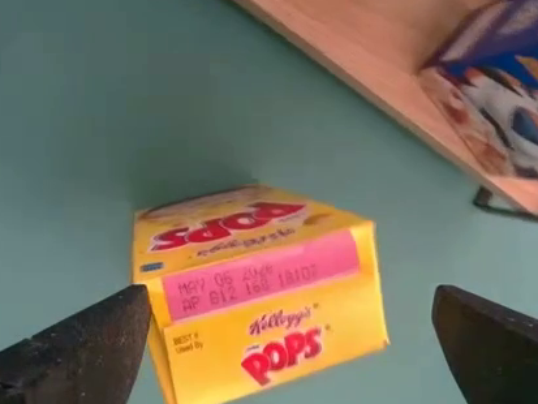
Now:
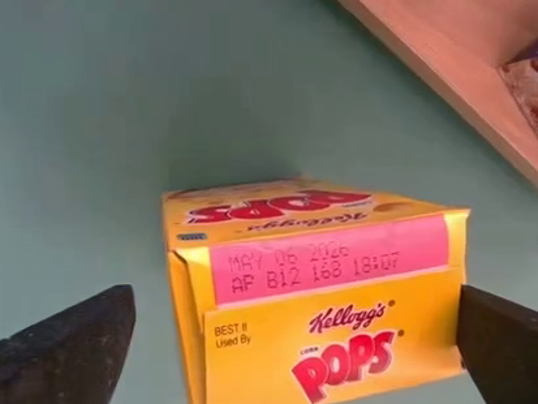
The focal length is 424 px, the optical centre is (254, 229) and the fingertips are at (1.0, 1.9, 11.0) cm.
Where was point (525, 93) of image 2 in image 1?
[436, 93]
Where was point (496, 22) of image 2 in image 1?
[407, 34]
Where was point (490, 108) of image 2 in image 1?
[409, 106]
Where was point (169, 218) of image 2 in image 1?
[137, 244]
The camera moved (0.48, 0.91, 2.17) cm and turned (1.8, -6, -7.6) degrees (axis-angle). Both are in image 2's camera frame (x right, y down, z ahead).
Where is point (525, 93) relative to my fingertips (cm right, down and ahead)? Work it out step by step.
In image 1: (436, 93)
Lens distortion: small
With the camera's turn undone = (436, 93) rotated by (-1.8, 6, 7.6) degrees = (506, 130)
Parallax in y = 130 - 93 = 37 px
Pixels from centre = 130 - 229 = -99 px
Depth = (focal length · move down - pixels from centre · move ahead) / parallax = (424 · 0.91 - (-99) · 2.17) / 37 = (385.84 - (-214.83)) / 37 = 600.67 / 37 = 16.2 cm
Right of the camera ≈ 10.5 cm
Down from the camera ≈ -5.3 cm
From the fingertips = (right, down, depth) - fingertips = (10.5, -5.3, 16.2) - (1.0, 1.9, 11.0) = (9.5, -7.2, 5.2) cm
If I closed now, would that point be between the fingertips? no
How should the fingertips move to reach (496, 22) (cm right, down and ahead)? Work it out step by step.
In image 1: (407, 34)
Lens distortion: small
With the camera's turn undone = (407, 34) rotated by (-1.8, 6, 7.6) degrees = (482, 67)
Parallax in y = 67 - 22 = 45 px
Pixels from centre = 67 - 229 = -162 px
Depth = (focal length · move down - pixels from centre · move ahead) / parallax = (424 · 0.91 - (-162) · 2.17) / 45 = (385.84 - (-351.54)) / 45 = 737.38 / 45 = 16.4 cm
Right of the camera ≈ 9.5 cm
Down from the camera ≈ -8.1 cm
From the fingertips = (right, down, depth) - fingertips = (9.5, -8.1, 16.4) - (1.0, 1.9, 11.0) = (8.5, -10.0, 5.4) cm
If I closed now, would that point be between the fingertips? no
